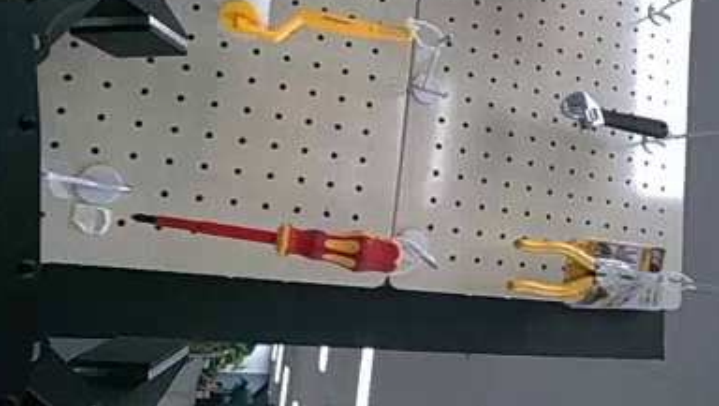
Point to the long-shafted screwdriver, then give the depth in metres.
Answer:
[343,246], 0.316 metres

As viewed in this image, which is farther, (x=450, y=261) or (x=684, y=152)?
(x=684, y=152)

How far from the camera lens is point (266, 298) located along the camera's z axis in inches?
16.51

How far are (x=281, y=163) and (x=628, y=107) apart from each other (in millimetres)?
440

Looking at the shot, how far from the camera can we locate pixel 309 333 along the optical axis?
429 millimetres

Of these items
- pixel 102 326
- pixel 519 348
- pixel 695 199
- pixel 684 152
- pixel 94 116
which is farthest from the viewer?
pixel 695 199

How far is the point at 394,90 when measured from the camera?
42.4 cm

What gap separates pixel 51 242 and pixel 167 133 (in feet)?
0.415

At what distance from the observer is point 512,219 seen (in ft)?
1.473

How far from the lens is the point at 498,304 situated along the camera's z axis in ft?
1.560

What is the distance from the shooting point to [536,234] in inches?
17.93

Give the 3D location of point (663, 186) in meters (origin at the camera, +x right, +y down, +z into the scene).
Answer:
(0.397, -0.022, 0.506)

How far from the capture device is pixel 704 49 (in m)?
1.158

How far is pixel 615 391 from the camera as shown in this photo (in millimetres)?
1381

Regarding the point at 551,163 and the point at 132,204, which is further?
the point at 551,163

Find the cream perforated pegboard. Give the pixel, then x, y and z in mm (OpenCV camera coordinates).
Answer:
(259,184), at (-93, -18, 386)

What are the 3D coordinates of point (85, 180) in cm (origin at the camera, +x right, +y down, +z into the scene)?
(-22.1, -1.8, 33.7)

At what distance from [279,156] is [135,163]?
123mm

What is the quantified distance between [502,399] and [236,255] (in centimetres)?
183.1
